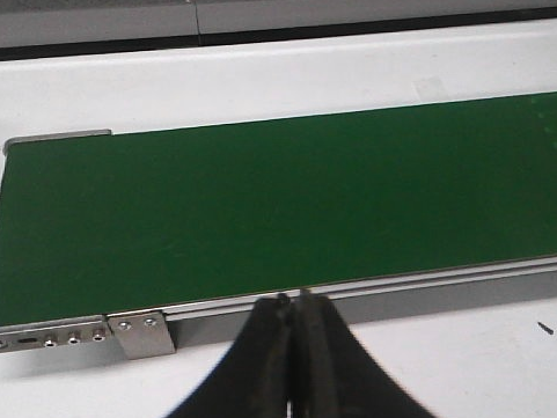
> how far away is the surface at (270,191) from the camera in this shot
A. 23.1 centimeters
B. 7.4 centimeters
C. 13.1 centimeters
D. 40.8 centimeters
D
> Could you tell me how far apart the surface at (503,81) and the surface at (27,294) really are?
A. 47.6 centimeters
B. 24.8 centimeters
A
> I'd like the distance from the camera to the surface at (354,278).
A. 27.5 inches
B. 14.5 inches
B
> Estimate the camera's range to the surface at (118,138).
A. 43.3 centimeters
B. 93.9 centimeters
A
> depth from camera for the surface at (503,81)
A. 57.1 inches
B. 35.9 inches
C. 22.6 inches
C
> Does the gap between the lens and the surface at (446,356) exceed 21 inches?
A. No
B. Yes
A
